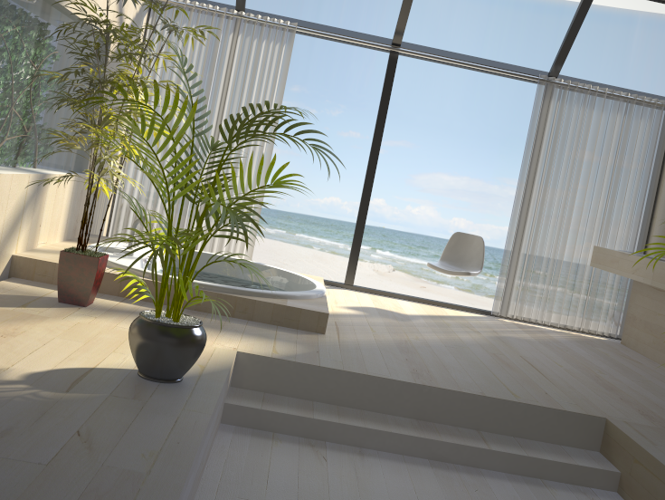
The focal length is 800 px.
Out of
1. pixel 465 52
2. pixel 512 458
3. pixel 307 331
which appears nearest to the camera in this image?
pixel 512 458

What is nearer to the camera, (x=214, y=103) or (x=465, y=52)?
(x=214, y=103)

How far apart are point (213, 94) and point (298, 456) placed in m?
3.96

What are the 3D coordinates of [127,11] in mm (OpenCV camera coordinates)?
(-1526, -1772, 5914)

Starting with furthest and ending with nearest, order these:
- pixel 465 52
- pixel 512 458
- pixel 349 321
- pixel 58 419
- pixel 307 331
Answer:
pixel 465 52 → pixel 349 321 → pixel 307 331 → pixel 512 458 → pixel 58 419

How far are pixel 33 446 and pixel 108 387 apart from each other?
0.65 metres

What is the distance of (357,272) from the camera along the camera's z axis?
1722 centimetres

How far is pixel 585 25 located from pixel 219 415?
15127mm

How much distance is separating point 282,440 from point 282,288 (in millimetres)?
2527

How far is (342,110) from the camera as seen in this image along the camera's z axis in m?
16.9

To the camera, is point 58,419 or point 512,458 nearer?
point 58,419

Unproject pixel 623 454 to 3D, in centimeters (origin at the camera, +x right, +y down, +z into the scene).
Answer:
(134, 93, 369)

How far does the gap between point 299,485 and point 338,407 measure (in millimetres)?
822

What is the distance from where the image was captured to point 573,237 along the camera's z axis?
6.78m

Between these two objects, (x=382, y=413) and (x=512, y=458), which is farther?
(x=382, y=413)

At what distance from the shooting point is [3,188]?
422 centimetres

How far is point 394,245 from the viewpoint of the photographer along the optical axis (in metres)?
17.1

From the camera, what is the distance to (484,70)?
22.0 feet

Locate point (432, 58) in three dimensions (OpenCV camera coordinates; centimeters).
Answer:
(84, -160, 658)

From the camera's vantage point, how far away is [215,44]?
6.55 m

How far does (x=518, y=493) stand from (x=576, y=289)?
3713 mm

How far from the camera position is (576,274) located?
679 cm

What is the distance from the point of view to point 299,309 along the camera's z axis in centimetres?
466
